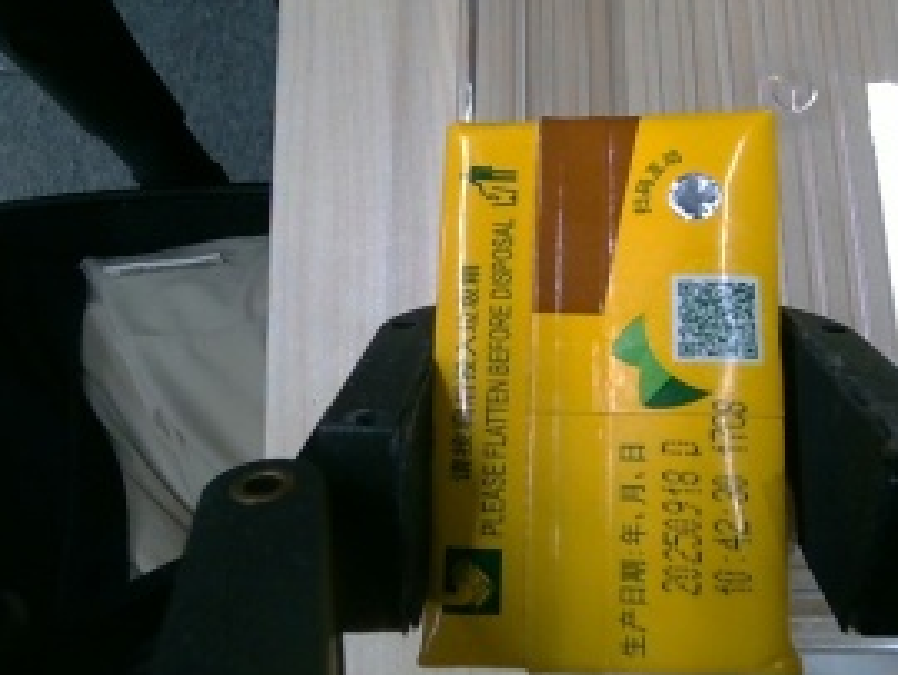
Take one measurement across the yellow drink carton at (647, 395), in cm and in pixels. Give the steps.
Physical span ≈ 3.3 cm
Opposite edges: (434, 395), (783, 395)
Apparent span = 783 - 434 = 349 px
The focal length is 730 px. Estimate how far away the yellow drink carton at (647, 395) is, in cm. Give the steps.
Depth = focal length * physical span / apparent span = 730 * 3.3 / 349 = 6.9 cm
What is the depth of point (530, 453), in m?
0.07
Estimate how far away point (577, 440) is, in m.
0.07
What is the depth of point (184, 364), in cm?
29.2
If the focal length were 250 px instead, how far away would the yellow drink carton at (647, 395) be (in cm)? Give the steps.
Depth = focal length * physical span / apparent span = 250 * 3.3 / 349 = 2.4 cm
